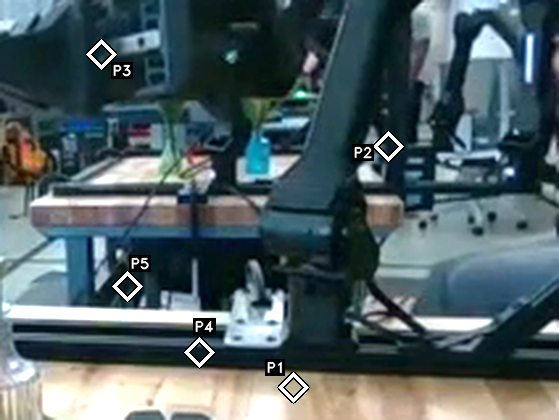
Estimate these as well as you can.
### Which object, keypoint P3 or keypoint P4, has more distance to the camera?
Keypoint P4.

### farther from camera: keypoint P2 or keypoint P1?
Keypoint P2.

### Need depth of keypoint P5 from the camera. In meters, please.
Roughly 2.073 m.

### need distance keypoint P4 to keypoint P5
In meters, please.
Roughly 1.350 m.

